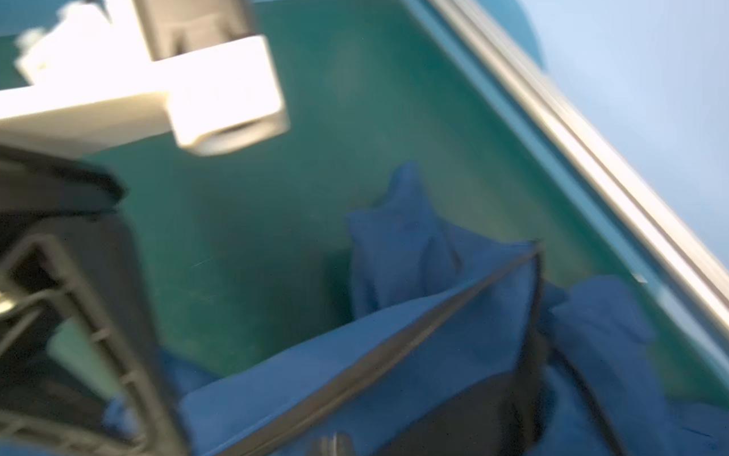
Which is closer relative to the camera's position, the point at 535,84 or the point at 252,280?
the point at 252,280

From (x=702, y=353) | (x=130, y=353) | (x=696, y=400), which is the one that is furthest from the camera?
(x=702, y=353)

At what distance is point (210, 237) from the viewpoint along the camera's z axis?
1.221 ft

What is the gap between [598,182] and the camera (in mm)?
481

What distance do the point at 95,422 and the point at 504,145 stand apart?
556 millimetres

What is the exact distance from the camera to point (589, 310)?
412 mm

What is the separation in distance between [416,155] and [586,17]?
0.25 metres

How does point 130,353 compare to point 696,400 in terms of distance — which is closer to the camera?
point 130,353

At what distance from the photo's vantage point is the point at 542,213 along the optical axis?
1.704 ft

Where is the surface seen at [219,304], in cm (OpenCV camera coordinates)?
(-13.7, 6.7, 34.4)

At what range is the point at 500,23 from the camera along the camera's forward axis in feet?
1.90

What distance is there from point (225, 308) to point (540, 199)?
0.41 metres

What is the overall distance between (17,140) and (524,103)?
1.860 ft

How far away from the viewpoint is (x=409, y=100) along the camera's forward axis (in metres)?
0.56

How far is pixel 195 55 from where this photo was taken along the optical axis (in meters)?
0.10

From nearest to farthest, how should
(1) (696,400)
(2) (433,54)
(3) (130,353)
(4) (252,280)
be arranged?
(3) (130,353) < (4) (252,280) < (1) (696,400) < (2) (433,54)

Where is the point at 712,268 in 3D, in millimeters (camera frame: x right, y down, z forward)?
(357, 41, 440)

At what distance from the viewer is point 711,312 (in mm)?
444

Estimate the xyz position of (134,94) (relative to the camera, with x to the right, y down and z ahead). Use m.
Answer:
(-0.059, -0.032, 0.093)

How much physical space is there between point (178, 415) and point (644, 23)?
0.56 metres

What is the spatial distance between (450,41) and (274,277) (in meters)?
0.46

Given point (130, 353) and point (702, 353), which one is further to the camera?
point (702, 353)

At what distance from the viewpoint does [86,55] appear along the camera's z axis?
10.1 centimetres
